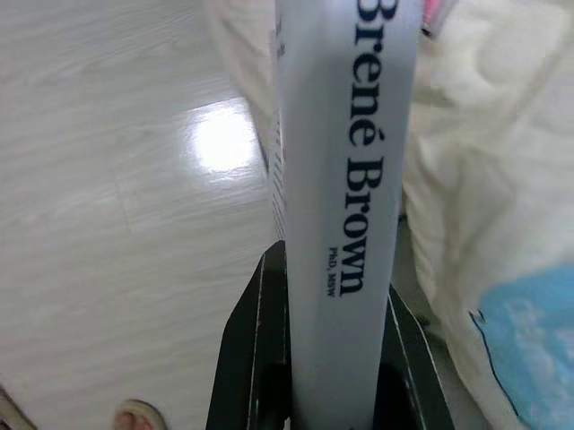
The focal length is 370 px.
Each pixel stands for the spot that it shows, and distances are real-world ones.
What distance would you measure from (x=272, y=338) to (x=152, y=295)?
2.138 feet

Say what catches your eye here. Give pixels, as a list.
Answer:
- grey-white book [345,180]

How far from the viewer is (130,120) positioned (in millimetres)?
655

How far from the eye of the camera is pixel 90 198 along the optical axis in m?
0.657

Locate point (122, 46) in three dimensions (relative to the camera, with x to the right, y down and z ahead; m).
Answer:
(-0.297, -0.298, 0.645)

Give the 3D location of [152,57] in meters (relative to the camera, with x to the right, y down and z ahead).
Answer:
(-0.244, -0.277, 0.645)

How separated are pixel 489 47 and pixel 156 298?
61.7 cm

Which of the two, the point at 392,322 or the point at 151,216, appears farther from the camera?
the point at 151,216

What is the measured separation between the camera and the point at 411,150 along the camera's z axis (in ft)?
0.947

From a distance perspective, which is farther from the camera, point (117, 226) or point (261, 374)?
point (117, 226)

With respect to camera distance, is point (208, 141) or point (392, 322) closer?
point (392, 322)

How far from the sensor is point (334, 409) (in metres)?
0.061

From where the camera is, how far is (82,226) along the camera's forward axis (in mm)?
653

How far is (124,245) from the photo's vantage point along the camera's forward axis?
65.5cm

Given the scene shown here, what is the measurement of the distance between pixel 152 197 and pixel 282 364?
649 millimetres

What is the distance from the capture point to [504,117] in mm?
256

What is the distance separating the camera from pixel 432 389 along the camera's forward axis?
0.205ft

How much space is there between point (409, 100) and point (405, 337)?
44 millimetres
